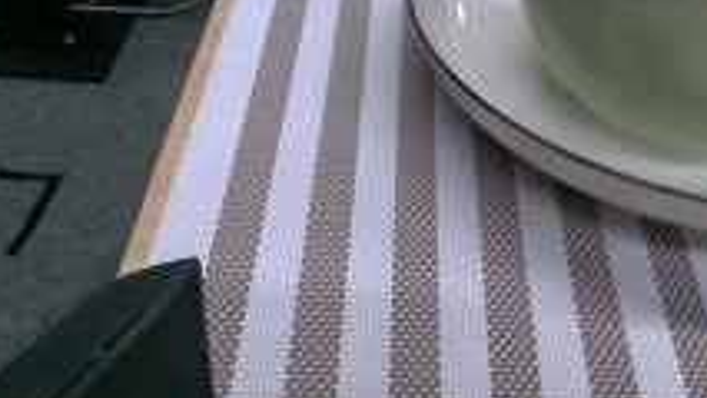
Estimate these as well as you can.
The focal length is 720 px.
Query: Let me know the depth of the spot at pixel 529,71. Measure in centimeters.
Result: 23.4 cm
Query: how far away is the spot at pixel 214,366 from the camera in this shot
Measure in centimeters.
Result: 16.1 cm
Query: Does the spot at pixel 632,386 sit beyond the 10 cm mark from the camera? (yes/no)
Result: Yes
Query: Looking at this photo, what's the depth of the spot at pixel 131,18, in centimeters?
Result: 144.9 cm
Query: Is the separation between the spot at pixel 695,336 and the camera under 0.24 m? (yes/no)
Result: Yes
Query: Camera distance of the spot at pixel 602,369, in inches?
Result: 6.2 in
